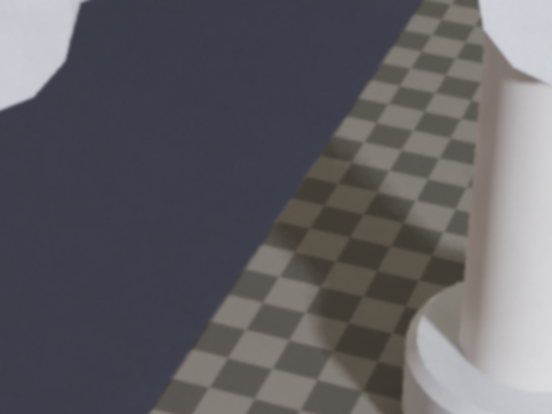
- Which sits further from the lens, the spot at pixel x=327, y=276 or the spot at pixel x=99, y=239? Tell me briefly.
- The spot at pixel x=99, y=239 is the more distant one.
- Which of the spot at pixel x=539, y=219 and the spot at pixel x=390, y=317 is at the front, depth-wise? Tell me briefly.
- The spot at pixel x=539, y=219 sits closer.
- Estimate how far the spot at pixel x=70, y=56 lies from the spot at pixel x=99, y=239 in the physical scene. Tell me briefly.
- About 20.1 inches apart.
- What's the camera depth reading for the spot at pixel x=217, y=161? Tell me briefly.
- 96.0 inches from the camera.
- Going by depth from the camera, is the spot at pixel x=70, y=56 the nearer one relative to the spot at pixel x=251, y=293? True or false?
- false
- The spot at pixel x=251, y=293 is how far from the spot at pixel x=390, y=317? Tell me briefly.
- Around 2.2 inches, point to point.
